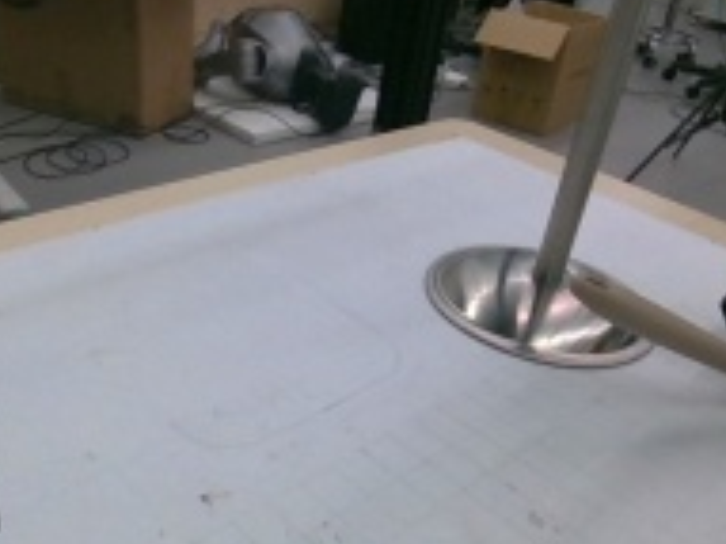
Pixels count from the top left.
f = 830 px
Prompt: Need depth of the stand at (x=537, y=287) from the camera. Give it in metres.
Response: It's roughly 0.54 m from the lens.

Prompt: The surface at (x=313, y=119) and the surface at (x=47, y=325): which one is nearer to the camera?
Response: The surface at (x=47, y=325) is nearer.

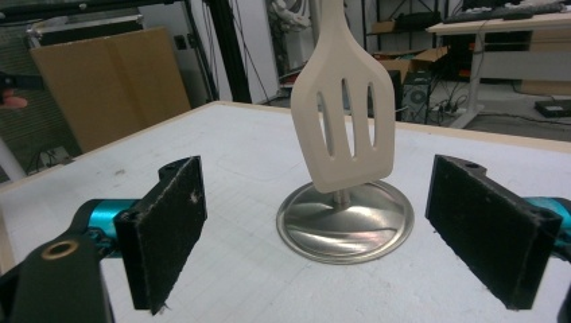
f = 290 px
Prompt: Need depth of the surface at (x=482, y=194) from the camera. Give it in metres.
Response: It's roughly 0.07 m from the lens.

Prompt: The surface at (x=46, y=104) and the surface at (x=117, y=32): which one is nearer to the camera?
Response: The surface at (x=117, y=32) is nearer.

